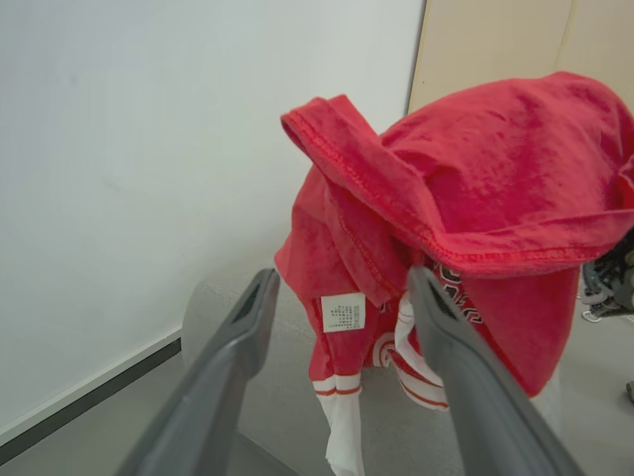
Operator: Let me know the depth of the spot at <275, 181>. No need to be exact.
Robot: 97cm.
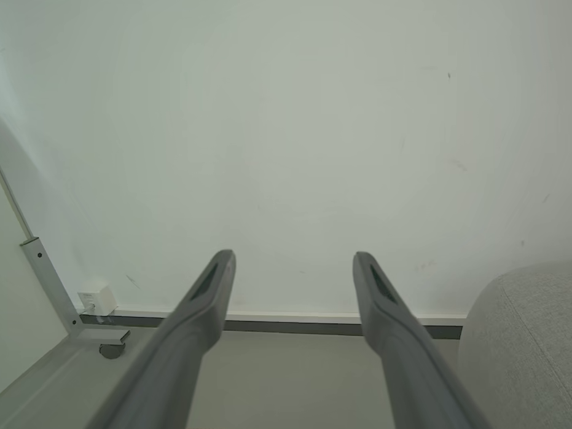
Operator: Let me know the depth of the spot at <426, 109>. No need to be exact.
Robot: 56cm.
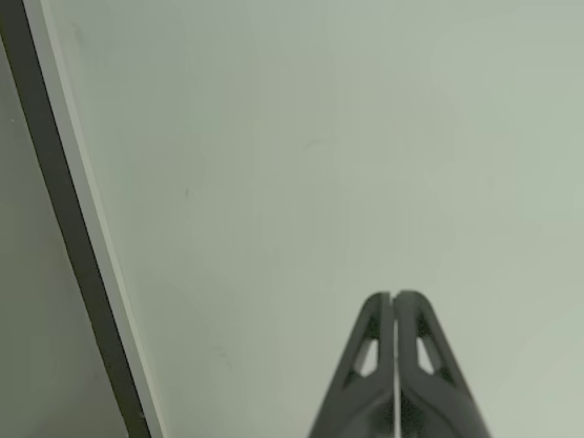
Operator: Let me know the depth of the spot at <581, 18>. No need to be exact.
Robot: 56cm.
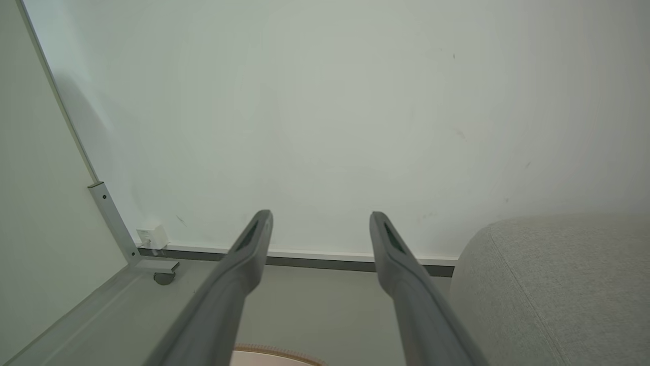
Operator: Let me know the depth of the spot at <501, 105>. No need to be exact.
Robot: 52cm.
